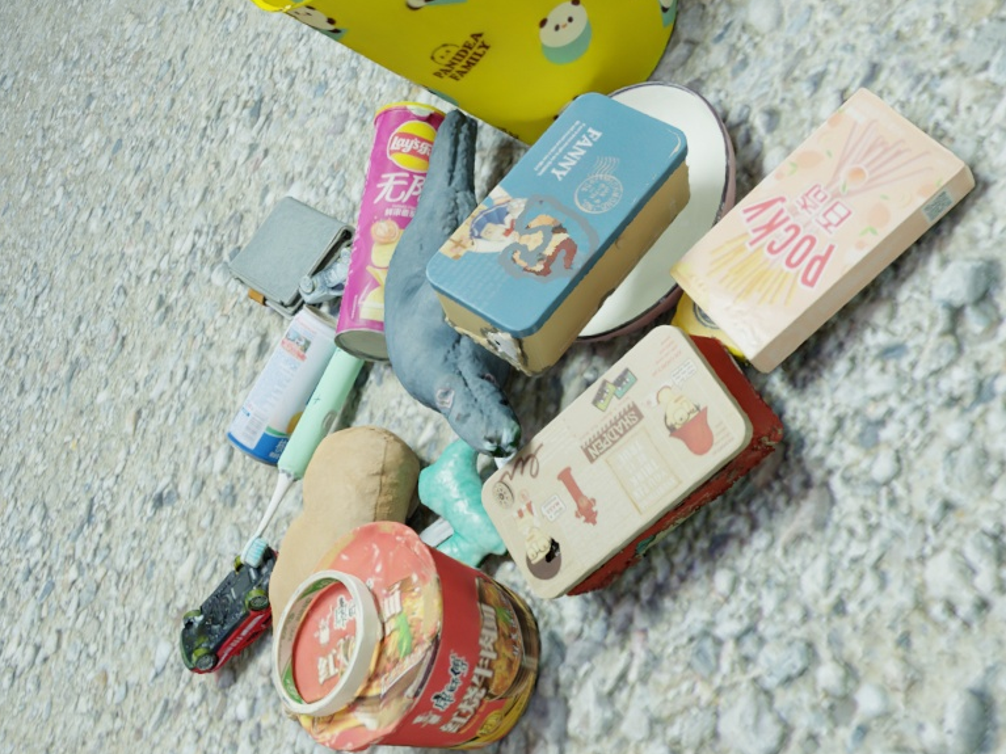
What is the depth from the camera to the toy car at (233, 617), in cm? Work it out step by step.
Edge pixels: (275, 558), (181, 656)
Physical size across the line of sight ≈ 11.0 cm
Apparent size = sqrt((275 - 181)^2 + (656 - 558)^2) = 136 px
Focal length ≈ 1200 px
Depth = focal length * physical size / apparent size = 1200 * 11.0 / 136 = 97.1 cm
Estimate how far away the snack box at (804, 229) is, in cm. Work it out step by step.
Edge pixels: (696, 335), (918, 126)
Physical size across the line of sight ≈ 17.5 cm
Apparent size = sqrt((918 - 696)^2 + (335 - 126)^2) = 305 px
Depth = focal length * physical size / apparent size = 1200 * 17.5 / 305 = 68.9 cm
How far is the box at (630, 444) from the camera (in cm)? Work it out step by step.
Edge pixels: (515, 563), (742, 372)
Physical size across the line of sight ≈ 17.6 cm
Apparent size = sqrt((742 - 515)^2 + (563 - 372)^2) = 297 px
Depth = focal length * physical size / apparent size = 1200 * 17.6 / 297 = 71.1 cm
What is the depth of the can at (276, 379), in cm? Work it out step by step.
Edge pixels: (319, 312), (246, 455)
Physical size across the line of sight ≈ 13.8 cm
Apparent size = sqrt((319 - 246)^2 + (455 - 312)^2) = 161 px
Depth = focal length * physical size / apparent size = 1200 * 13.8 / 161 = 102.9 cm
